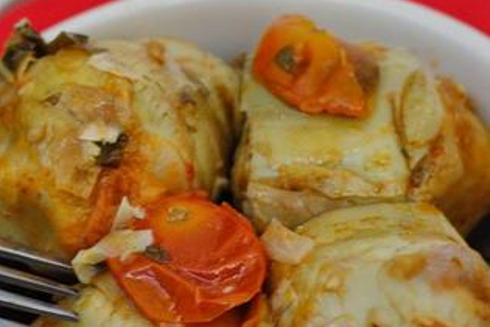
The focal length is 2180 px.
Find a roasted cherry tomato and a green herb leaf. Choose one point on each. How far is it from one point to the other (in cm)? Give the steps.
Roasted cherry tomato: at (193, 262), depth ≈ 36.6 cm
Green herb leaf: at (33, 47), depth ≈ 39.1 cm
Gap across the image ≈ 4.7 cm
Depth gap = 39.1 − 36.6 = 2.5 cm
Total distance = √(gap across the image² + depth gap²) = √(4.7² + 2.5²) = 5.3 cm
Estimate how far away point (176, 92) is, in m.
0.387
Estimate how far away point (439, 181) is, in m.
0.384
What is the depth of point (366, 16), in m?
0.419
